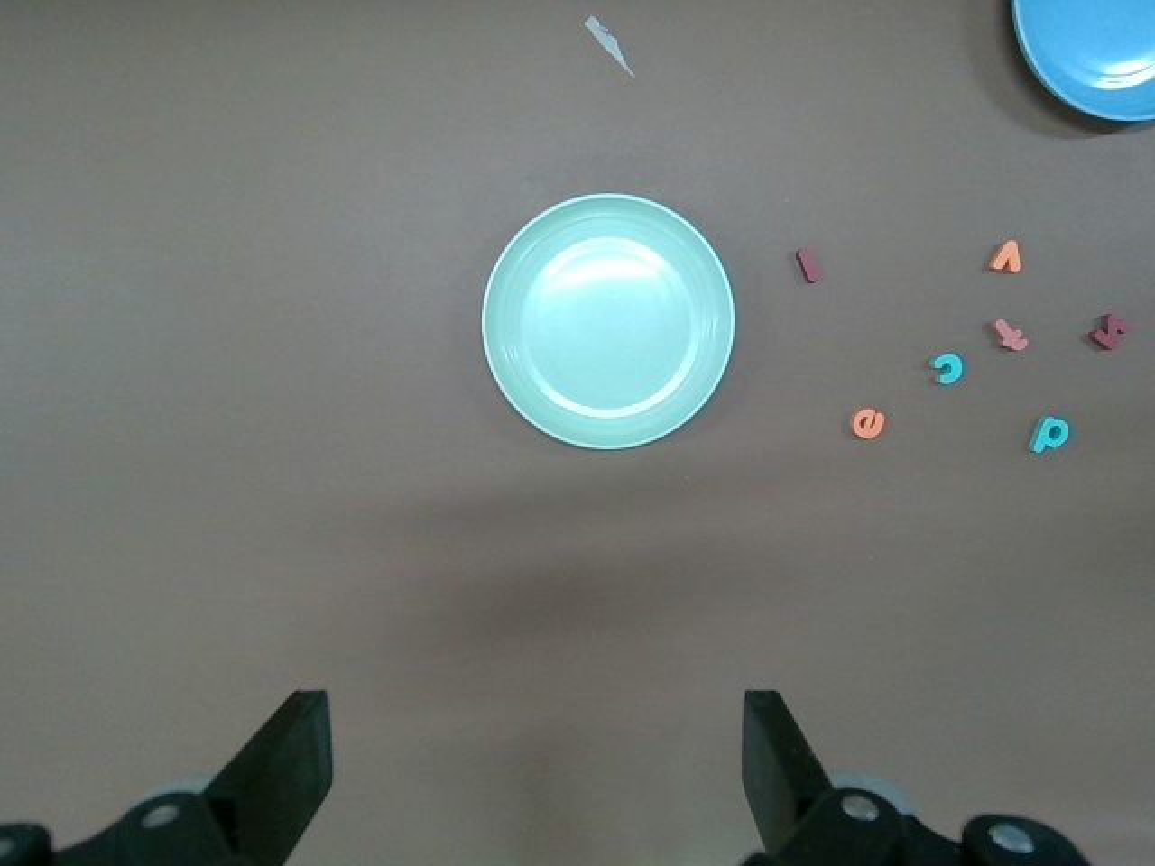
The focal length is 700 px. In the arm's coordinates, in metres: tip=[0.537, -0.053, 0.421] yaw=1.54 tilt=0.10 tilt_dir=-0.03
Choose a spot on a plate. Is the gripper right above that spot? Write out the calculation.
Plate: at (607, 311)
Going straight down, the gripper lands at: (570, 424)
Error right in the picture ≈ 0.030 m
Error up in the picture ≈ 0.090 m
Picture right, in the arm's axes = (cos(yaw), sin(yaw)) = (cos(1.54), sin(1.54)) = (0.031, 1.000)
Picture up, in the arm's axes = (-sin(yaw), cos(yaw)) = (-1.000, 0.031)
Move = error right × picture right + error up × picture up = 0.030 × (0.031, 1.000) + 0.090 × (-1.000, 0.031) = (-0.089, 0.033) m
Target = tip + move = (0.537, -0.053) + (-0.089, 0.033) = (0.448, -0.020) m
Distance to move = √((-0.089)² + 0.033²) = 0.095 m
Lined up (within 0.02 m)? 0.095 ≥ 0.02, so no
